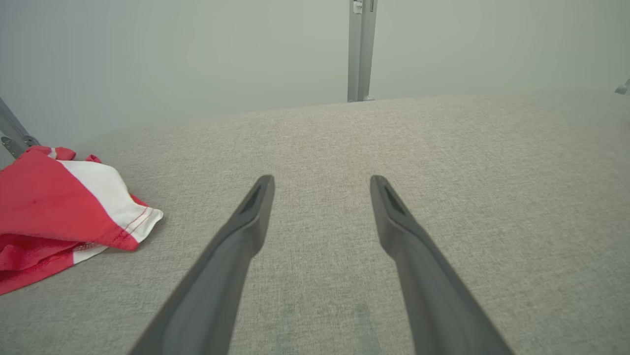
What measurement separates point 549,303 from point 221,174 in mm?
283

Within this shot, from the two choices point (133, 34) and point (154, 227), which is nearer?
point (154, 227)

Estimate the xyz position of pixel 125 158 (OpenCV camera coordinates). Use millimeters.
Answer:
(-231, -16, 286)

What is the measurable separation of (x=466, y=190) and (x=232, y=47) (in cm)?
57.6

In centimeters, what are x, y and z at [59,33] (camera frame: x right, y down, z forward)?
(-55.5, -29.9, 47.9)

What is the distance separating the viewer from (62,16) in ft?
1.509

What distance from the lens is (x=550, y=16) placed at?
2.002 ft

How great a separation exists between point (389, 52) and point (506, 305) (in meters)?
0.635

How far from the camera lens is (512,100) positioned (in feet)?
1.249

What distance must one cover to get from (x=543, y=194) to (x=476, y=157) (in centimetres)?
6.7

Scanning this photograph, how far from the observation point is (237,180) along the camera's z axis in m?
0.244

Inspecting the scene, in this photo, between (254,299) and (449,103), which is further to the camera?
(449,103)

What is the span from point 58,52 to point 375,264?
2.554ft

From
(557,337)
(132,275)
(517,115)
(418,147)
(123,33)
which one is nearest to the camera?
(557,337)

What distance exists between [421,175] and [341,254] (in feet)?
0.388

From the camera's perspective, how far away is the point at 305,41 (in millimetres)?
586

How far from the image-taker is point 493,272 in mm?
163

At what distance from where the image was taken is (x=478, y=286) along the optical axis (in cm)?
15.6

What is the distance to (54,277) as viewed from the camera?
0.558ft

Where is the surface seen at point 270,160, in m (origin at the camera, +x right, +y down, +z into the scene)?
(-0.050, -0.011, 0.265)

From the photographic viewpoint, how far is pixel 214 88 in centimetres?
62.3

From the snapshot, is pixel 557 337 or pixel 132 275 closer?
pixel 557 337

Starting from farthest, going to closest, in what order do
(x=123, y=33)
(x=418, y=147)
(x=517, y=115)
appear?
(x=123, y=33)
(x=517, y=115)
(x=418, y=147)
